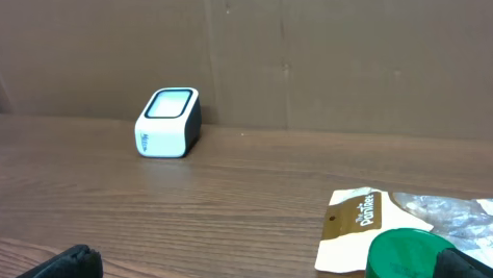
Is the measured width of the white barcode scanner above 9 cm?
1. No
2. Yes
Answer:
2. Yes
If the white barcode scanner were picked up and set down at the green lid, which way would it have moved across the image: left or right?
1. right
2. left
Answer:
1. right
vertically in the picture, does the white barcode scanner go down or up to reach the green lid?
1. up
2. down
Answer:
2. down
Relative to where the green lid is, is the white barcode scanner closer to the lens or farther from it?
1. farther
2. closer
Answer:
1. farther
